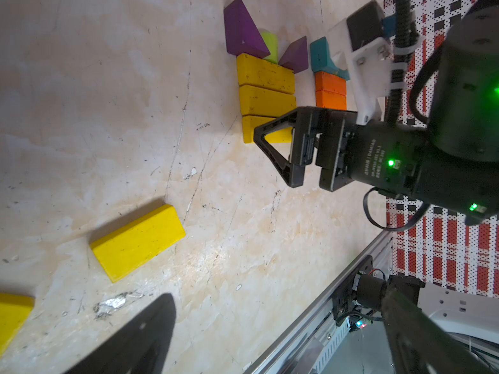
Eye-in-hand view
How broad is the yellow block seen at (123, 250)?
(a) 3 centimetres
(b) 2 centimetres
a
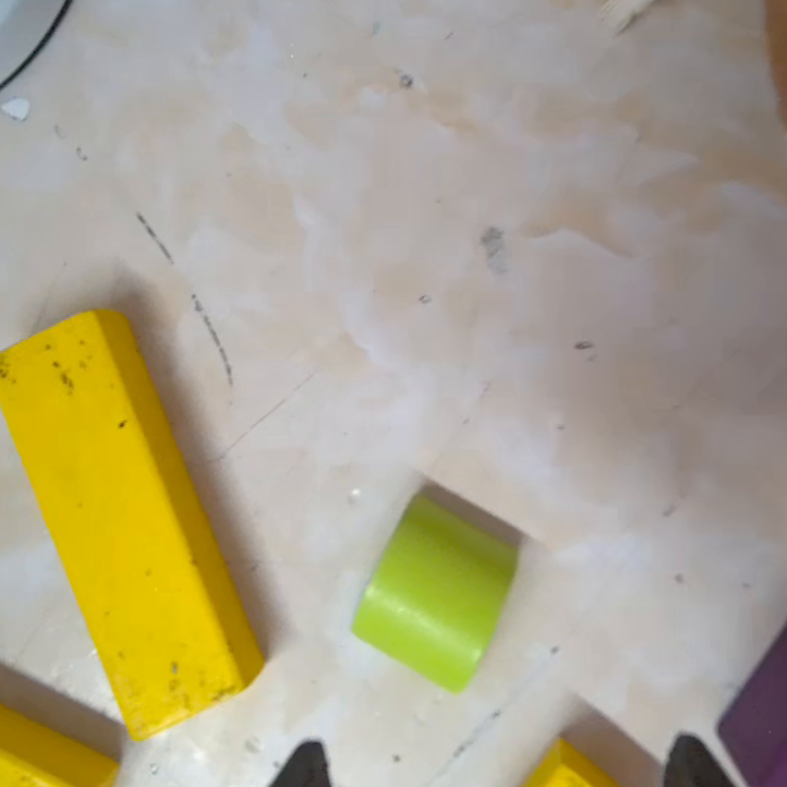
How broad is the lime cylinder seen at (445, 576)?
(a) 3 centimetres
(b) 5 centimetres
a
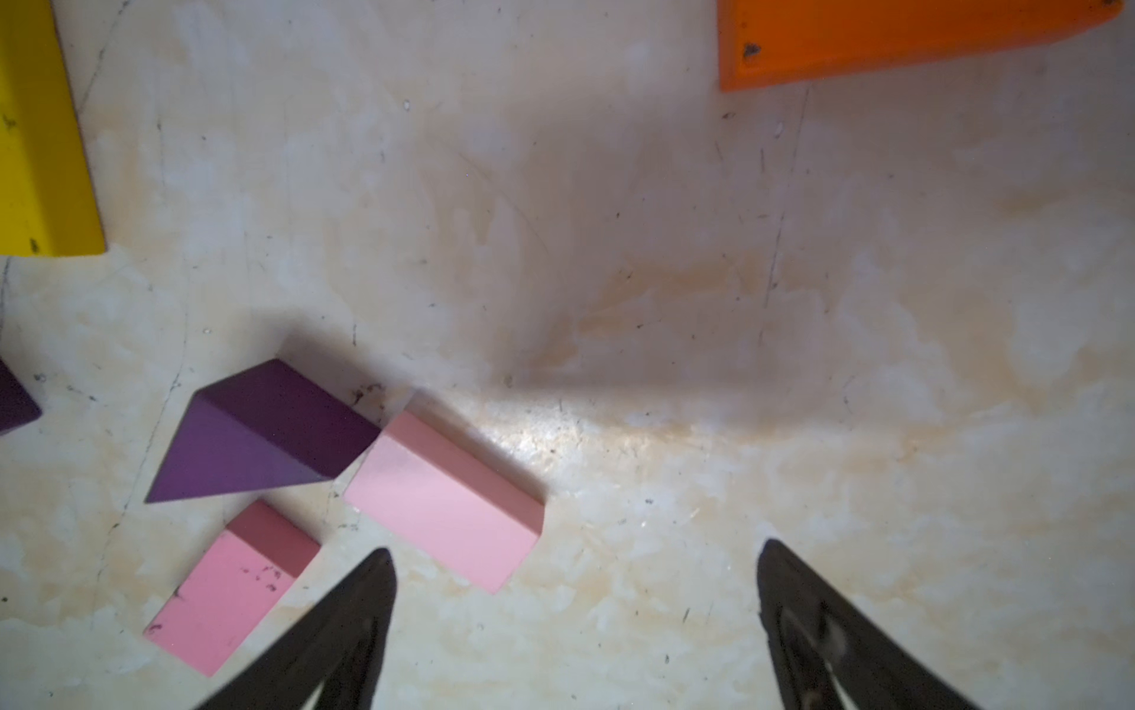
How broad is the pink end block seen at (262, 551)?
3 centimetres
